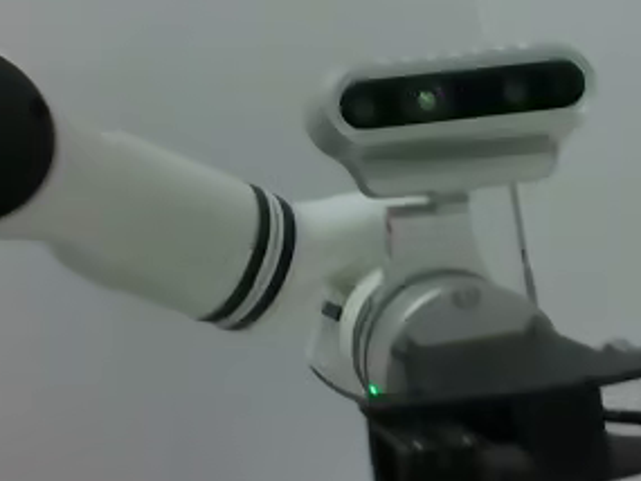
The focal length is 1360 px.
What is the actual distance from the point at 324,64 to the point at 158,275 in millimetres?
284

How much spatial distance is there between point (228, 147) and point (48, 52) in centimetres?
10.7

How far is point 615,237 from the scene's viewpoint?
2.480 ft

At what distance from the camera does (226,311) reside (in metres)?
0.512

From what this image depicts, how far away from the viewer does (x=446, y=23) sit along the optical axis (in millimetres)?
748

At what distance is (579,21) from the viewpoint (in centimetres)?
75.0

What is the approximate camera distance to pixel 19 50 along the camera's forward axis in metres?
0.742

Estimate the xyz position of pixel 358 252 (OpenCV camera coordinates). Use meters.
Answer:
(0.015, 0.005, 0.524)

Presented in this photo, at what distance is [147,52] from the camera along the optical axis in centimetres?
74.5

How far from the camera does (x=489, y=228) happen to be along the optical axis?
0.751 metres

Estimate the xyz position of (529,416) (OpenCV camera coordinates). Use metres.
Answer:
(0.061, 0.052, 0.396)

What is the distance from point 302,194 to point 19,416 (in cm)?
19.3

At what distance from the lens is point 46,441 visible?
2.472ft

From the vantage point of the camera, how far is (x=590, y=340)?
0.757 m

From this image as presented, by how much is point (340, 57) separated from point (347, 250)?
24.9 centimetres

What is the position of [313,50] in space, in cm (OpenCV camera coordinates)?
(-0.4, -10.4, 74.7)
